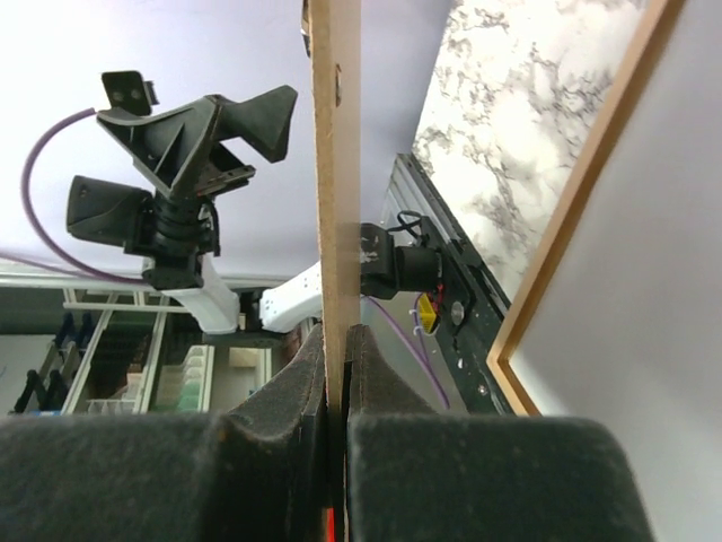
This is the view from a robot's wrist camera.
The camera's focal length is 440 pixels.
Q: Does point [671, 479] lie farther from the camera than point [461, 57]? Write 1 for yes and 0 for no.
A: 0
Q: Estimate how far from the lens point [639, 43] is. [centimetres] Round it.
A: 30 cm
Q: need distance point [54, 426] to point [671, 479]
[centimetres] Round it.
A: 35 cm
